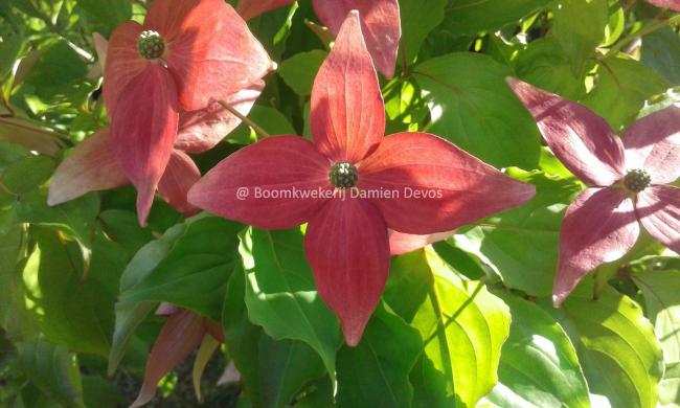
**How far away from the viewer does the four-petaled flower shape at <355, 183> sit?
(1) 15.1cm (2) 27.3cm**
(2) 27.3cm

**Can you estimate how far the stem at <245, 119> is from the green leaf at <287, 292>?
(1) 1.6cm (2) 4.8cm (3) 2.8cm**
(2) 4.8cm

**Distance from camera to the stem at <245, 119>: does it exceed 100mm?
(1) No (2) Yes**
(2) Yes

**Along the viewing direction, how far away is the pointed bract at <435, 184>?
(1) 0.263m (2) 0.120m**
(1) 0.263m

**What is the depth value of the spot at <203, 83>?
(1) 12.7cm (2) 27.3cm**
(2) 27.3cm

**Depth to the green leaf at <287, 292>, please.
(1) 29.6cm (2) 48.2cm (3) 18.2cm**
(1) 29.6cm

